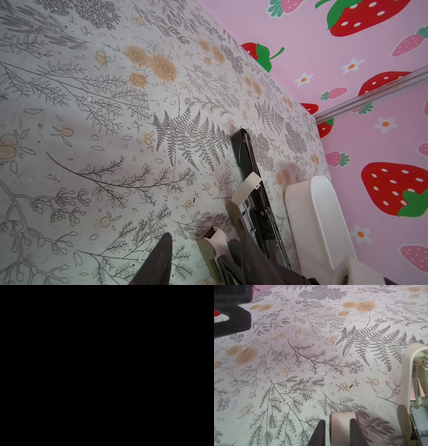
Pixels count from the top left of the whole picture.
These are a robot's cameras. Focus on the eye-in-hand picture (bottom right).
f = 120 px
Relative to the claw's center line in the wrist camera, how far up or down is the pinkish stapler at (343, 439) (inches)?
Answer: Down: 0.4 inches.
